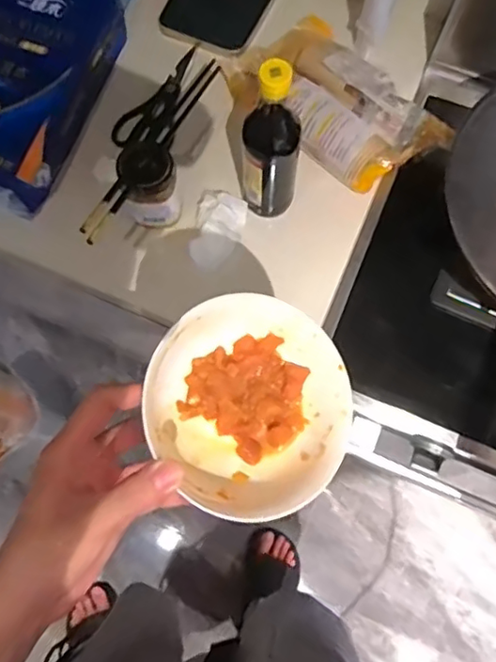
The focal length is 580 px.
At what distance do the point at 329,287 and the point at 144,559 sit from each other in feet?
3.683

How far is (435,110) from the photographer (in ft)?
2.668

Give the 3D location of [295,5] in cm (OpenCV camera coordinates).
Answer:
(7.1, -48.7, 84.3)

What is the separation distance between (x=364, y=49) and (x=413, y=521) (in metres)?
1.106

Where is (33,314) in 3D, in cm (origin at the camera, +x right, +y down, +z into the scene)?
(-57.8, -4.7, 158.2)

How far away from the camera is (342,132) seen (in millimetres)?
708

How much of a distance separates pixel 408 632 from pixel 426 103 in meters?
1.194

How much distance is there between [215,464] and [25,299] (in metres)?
1.331

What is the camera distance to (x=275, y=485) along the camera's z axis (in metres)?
0.393

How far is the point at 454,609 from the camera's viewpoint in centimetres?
143.1

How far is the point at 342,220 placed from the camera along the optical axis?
0.777 metres

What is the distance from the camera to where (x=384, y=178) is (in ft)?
2.552

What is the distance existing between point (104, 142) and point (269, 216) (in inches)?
9.77

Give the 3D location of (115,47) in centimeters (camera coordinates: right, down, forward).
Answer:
(-18.9, -40.3, 80.9)

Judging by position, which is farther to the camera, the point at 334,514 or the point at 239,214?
the point at 334,514

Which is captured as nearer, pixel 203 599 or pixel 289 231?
pixel 289 231

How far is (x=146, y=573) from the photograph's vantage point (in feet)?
5.150

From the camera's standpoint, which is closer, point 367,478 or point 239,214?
point 239,214

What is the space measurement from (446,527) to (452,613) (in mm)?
197

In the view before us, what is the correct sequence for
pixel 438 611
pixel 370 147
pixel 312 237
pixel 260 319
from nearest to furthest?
pixel 260 319 → pixel 370 147 → pixel 312 237 → pixel 438 611

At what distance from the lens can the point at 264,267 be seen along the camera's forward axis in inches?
28.87

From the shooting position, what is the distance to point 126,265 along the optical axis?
765 millimetres

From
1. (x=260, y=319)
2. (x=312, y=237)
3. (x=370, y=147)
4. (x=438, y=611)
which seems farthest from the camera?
(x=438, y=611)
